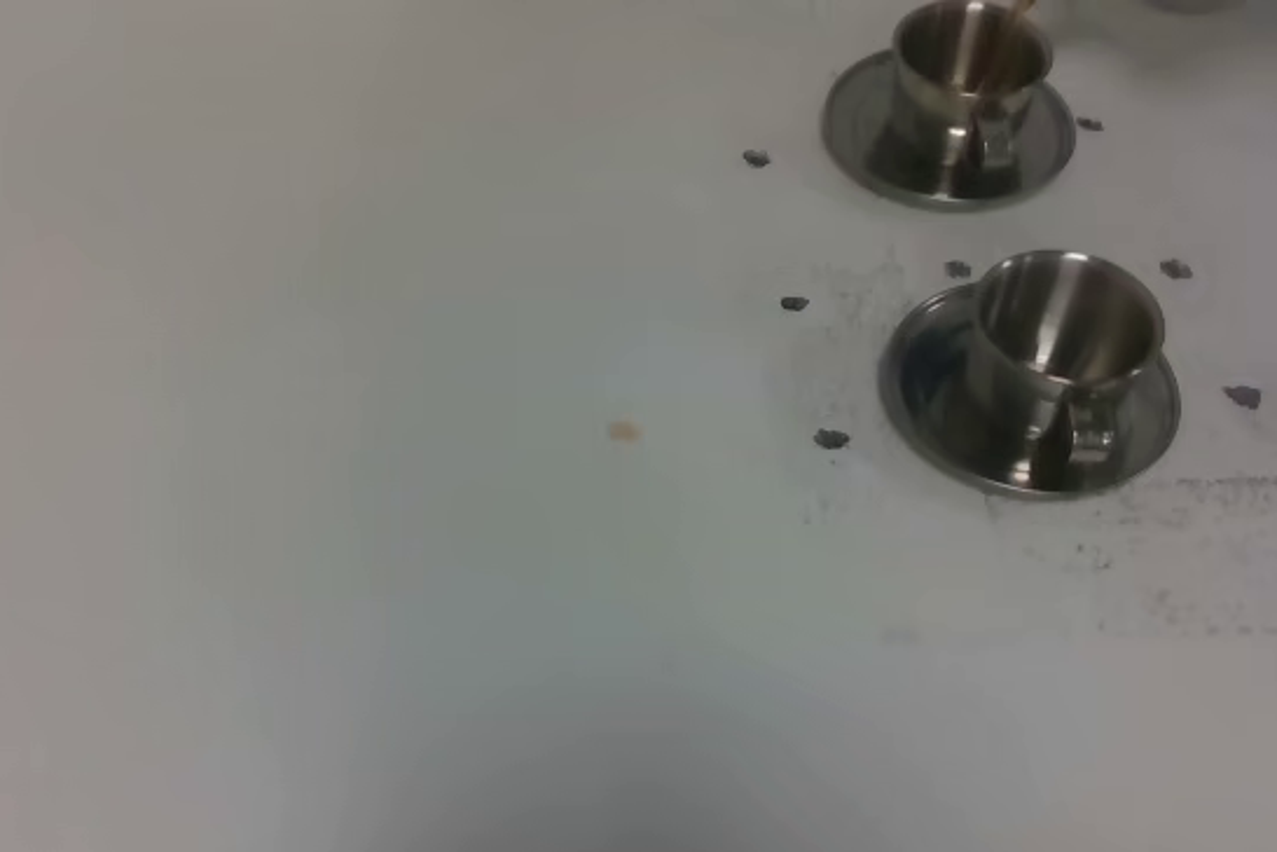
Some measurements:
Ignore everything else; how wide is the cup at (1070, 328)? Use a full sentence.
Measured across, the cup at (1070, 328) comes to 52 mm.

